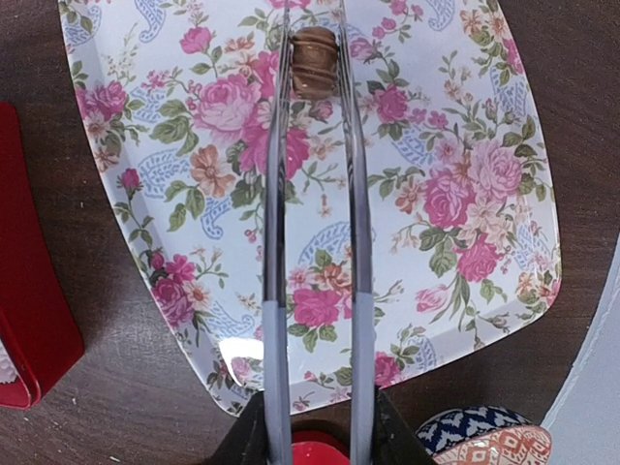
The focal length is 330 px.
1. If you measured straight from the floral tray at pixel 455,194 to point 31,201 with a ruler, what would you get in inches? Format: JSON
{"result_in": 9.5}
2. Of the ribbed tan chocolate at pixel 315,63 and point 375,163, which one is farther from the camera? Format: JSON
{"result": "point 375,163"}
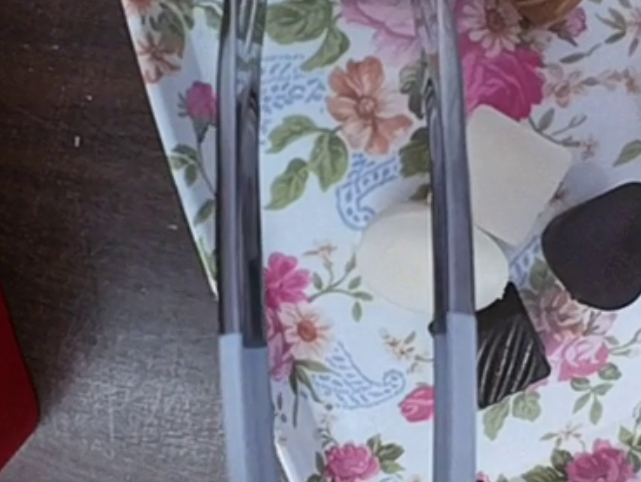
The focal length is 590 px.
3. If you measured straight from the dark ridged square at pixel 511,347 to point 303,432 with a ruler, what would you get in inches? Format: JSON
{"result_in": 2.6}
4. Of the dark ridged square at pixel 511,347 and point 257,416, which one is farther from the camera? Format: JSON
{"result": "dark ridged square at pixel 511,347"}
